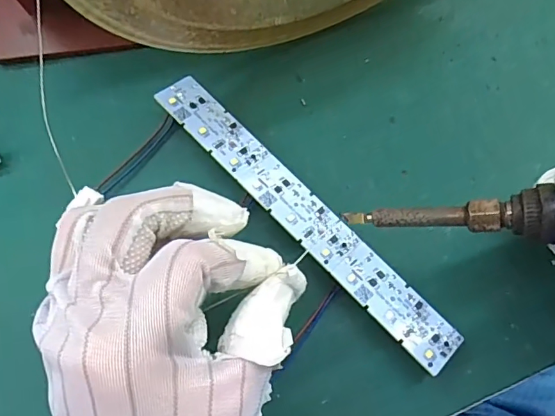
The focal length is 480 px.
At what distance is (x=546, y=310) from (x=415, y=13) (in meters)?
0.180

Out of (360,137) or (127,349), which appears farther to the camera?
(360,137)

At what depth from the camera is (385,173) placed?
250 mm

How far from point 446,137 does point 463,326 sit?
3.89 inches

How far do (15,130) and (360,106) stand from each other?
7.42 inches

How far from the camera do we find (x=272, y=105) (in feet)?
0.873

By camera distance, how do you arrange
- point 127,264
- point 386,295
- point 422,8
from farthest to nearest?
1. point 422,8
2. point 386,295
3. point 127,264

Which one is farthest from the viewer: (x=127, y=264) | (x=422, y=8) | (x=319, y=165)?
(x=422, y=8)

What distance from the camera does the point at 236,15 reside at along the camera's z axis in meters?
0.241

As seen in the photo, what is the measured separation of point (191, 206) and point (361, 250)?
92mm

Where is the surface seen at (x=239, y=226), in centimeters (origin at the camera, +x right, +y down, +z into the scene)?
(-1.5, 0.7, 18.6)

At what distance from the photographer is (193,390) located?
15.3 cm

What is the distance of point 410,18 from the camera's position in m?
0.278

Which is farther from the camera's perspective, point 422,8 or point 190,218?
point 422,8

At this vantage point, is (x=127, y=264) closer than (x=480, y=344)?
Yes

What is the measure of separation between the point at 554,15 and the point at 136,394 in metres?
0.295

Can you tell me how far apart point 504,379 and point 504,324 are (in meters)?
0.025

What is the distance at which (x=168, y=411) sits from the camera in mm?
148

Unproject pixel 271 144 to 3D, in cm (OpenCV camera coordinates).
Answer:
(-0.3, -3.4, 25.7)

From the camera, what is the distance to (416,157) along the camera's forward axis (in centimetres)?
25.0

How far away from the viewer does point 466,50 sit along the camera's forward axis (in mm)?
268

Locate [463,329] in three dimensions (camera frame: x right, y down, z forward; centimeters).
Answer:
(9.0, 5.9, 22.6)

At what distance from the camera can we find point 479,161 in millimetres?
246
